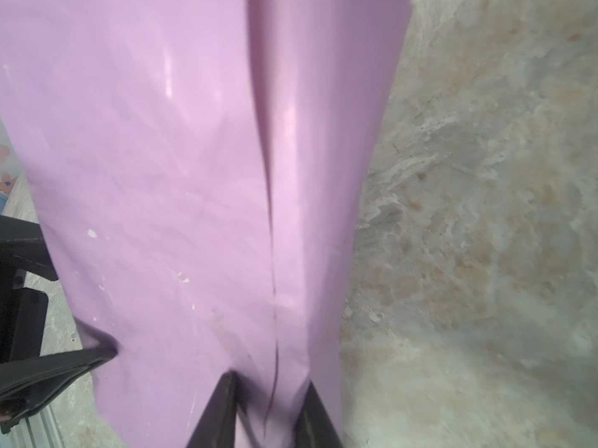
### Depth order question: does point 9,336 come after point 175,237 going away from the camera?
Yes

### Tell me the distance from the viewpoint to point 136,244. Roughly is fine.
Looks like 8 cm.

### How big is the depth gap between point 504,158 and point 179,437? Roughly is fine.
Depth difference is 5 cm.

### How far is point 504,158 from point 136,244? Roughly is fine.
Approximately 19 cm.

